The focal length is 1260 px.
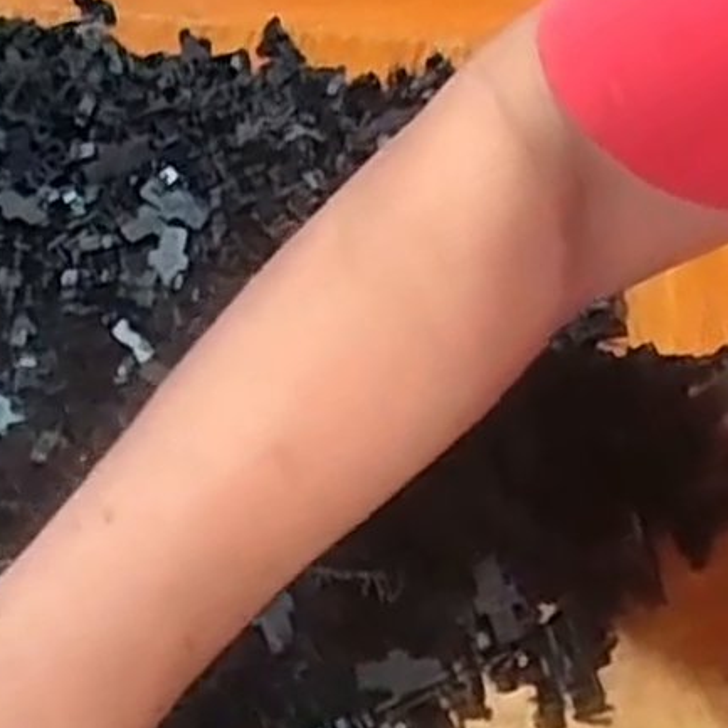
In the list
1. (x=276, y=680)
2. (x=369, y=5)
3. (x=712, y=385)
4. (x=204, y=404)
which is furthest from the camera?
(x=369, y=5)

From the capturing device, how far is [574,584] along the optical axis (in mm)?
434

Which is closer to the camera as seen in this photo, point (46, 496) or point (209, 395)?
point (209, 395)

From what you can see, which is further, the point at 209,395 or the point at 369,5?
the point at 369,5

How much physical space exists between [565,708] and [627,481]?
0.089m

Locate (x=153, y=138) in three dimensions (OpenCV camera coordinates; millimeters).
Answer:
(-85, -91, 501)

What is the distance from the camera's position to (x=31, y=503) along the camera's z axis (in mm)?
396

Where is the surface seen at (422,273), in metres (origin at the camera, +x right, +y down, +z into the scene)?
(0.015, -0.024, 0.331)

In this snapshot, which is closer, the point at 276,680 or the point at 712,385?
the point at 276,680

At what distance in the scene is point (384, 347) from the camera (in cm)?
33.0

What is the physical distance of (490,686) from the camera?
0.408 m

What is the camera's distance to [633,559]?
0.438 metres

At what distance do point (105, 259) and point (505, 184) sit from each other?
16.8 cm

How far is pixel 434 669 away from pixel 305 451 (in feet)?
0.369

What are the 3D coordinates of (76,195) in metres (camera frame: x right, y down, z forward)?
(-0.108, -0.063, 0.464)

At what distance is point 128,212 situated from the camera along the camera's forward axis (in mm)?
458

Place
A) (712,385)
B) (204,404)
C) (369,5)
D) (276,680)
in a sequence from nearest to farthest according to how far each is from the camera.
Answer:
(204,404) < (276,680) < (712,385) < (369,5)

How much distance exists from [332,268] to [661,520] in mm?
179

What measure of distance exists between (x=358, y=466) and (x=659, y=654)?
0.466ft

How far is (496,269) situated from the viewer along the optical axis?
0.337m

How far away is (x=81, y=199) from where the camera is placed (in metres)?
0.463

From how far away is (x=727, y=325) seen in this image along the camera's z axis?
498mm

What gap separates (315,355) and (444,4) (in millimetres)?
364
